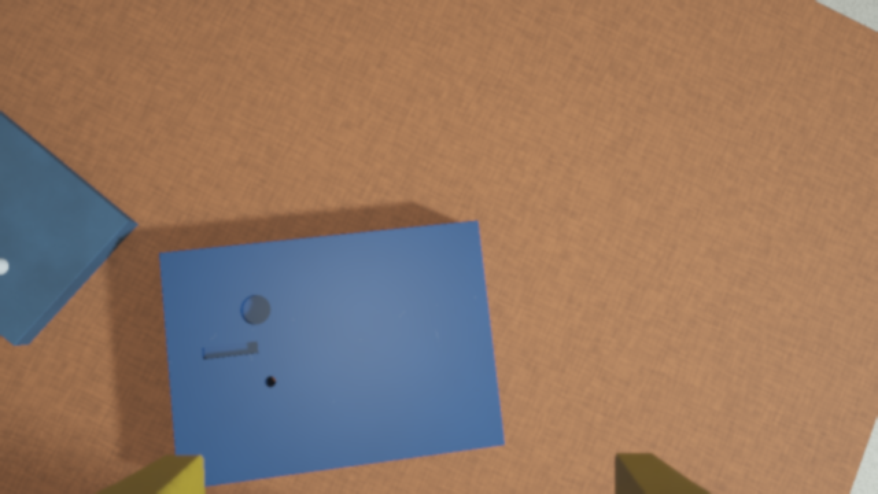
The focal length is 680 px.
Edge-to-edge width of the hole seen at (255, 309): 2.0 centimeters
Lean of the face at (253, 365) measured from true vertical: 90 deg
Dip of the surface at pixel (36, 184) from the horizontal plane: 0 deg
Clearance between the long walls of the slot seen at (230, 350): 0.8 centimeters
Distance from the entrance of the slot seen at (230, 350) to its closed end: 0.6 centimeters
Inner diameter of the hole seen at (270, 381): 0.7 centimeters
